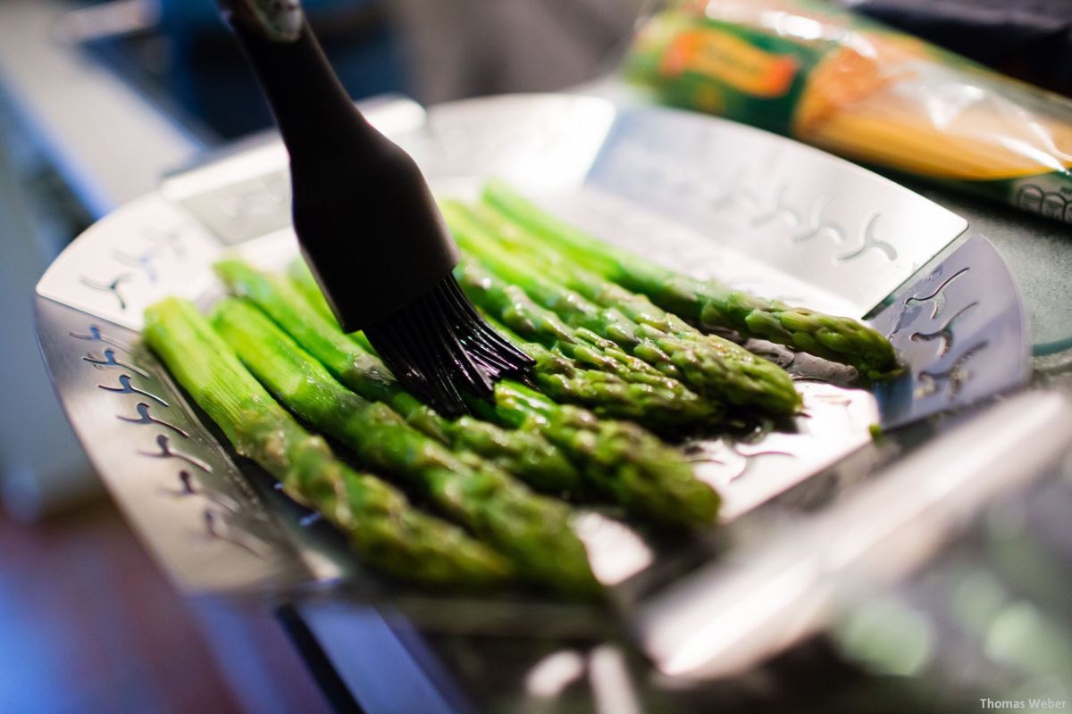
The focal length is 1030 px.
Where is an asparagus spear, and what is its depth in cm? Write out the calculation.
Position in the image: (591, 447)
Endpoints: (289, 271), (714, 515)
Apparent span = √((714 - 289)² + (515 - 271)²) = 490 px
True span ≈ 13.0 cm
Distance = focal length × true span / apparent span = 1030 × 13.0 / 490 = 27.3 cm
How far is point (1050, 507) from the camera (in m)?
0.258
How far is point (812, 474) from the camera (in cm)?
27.7
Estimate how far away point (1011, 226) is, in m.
0.359
